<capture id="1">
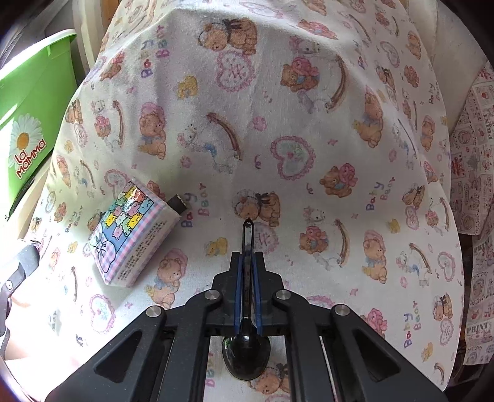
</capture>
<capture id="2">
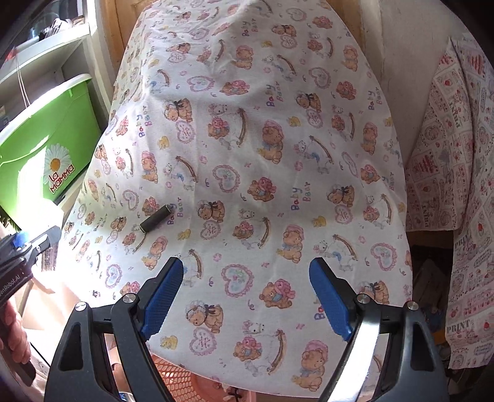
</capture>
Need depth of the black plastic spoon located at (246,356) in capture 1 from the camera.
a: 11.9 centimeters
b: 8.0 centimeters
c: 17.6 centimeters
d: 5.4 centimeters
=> b
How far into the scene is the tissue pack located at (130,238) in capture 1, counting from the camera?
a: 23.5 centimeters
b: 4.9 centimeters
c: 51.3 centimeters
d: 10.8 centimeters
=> d
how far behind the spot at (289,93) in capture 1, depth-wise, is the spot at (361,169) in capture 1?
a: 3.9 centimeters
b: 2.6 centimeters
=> b
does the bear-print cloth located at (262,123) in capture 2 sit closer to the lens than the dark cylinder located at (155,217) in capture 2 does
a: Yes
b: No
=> a
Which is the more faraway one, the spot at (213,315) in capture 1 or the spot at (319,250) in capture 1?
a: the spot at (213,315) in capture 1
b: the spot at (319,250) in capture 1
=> b
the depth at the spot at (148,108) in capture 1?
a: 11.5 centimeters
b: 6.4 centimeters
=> a
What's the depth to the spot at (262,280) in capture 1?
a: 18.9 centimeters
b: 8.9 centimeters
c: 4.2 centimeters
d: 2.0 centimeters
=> b
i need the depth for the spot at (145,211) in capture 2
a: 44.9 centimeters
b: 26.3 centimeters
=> b
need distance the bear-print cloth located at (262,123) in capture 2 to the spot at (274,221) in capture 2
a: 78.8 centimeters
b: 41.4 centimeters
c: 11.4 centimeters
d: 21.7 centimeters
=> c
